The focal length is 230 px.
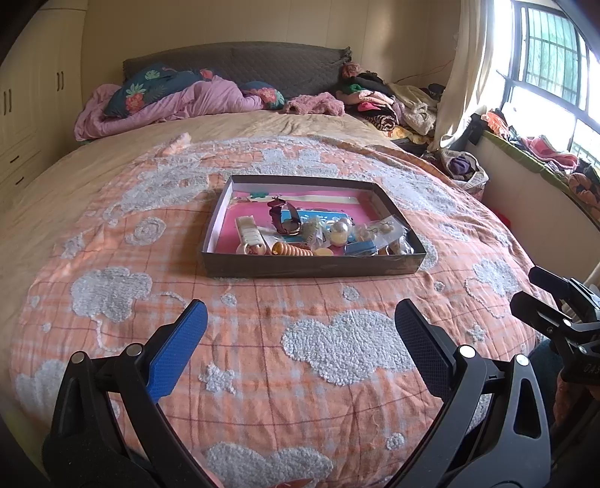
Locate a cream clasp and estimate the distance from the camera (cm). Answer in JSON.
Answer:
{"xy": [249, 232], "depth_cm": 28.8}

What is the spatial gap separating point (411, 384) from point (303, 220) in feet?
0.934

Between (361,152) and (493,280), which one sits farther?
(361,152)

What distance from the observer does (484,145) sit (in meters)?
1.339

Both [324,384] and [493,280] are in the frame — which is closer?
[324,384]

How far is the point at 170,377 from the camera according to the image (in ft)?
0.215

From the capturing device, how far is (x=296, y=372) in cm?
19.8

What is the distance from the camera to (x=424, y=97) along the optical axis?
1.485 metres

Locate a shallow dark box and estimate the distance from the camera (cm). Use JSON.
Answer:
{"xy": [312, 265], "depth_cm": 27.7}

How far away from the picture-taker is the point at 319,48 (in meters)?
1.591

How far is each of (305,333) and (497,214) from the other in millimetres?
1892

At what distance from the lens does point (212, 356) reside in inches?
7.73

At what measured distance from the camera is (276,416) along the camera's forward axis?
0.161 m

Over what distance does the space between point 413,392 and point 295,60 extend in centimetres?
221.8

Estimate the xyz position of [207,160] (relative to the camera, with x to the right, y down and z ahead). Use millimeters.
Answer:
(-250, -212, 569)

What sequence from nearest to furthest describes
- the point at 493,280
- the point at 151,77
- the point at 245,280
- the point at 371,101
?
1. the point at 245,280
2. the point at 493,280
3. the point at 151,77
4. the point at 371,101

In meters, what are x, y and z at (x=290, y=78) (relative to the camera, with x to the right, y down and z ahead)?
(-0.075, -1.386, 1.654)

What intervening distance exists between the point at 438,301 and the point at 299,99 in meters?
1.535

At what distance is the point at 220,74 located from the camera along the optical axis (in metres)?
1.513

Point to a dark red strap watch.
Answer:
(286,217)
